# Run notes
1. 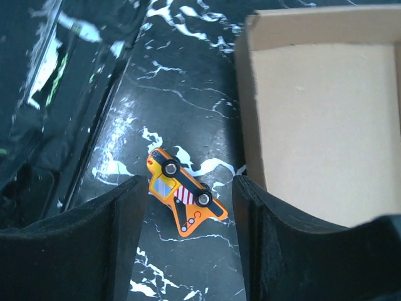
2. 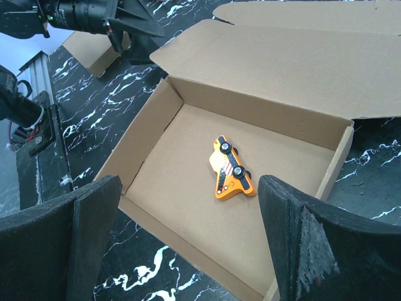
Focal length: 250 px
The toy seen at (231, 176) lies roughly 157 mm from the fingertips.
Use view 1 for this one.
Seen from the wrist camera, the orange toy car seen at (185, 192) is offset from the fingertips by 5 mm left.
